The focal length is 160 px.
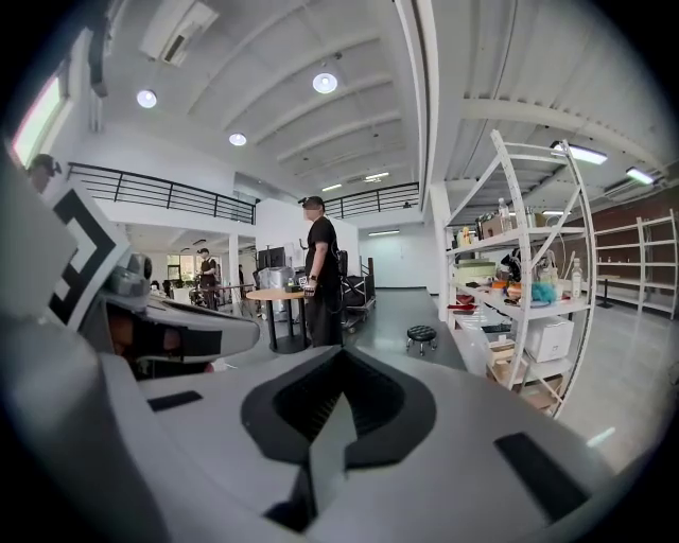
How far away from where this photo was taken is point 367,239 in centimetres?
600.1

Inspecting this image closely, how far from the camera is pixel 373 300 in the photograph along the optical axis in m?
3.549

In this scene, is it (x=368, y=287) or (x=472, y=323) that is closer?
(x=472, y=323)

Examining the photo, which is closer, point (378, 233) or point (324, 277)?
point (324, 277)

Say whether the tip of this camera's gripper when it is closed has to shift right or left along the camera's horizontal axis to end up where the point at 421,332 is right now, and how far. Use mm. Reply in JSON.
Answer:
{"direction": "right", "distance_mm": 893}

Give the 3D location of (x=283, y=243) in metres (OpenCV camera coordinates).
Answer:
(-1.698, -0.706, 4.611)

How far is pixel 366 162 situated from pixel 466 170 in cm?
511.2

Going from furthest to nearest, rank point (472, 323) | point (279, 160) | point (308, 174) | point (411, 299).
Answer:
point (308, 174), point (279, 160), point (411, 299), point (472, 323)

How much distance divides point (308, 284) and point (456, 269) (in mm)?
1644

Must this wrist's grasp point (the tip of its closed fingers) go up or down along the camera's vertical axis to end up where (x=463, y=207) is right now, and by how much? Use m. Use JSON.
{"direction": "up", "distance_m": 0.628}

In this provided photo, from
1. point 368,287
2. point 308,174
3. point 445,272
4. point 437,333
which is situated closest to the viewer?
point 437,333

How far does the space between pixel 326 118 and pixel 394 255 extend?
5054mm

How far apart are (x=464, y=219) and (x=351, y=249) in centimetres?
244.8

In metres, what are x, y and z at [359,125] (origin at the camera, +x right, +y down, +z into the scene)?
(0.567, -4.386, 4.017)

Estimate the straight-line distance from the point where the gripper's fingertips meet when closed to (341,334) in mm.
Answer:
1642

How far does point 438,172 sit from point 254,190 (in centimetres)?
728.5

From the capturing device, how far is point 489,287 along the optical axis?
1074 millimetres

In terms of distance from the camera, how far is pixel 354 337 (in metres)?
2.108

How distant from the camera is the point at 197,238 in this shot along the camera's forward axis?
5052 mm

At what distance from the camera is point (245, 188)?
6024 mm

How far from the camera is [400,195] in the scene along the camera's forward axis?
484.7 centimetres

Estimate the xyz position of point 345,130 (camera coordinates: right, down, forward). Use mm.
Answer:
(145, -4352, 4233)

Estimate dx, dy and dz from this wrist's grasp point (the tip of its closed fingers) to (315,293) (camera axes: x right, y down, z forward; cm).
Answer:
(-22.7, 19.1, 136.7)

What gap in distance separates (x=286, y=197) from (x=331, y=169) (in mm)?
2693

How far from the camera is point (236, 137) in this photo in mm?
3173

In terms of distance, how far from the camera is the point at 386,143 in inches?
193.70
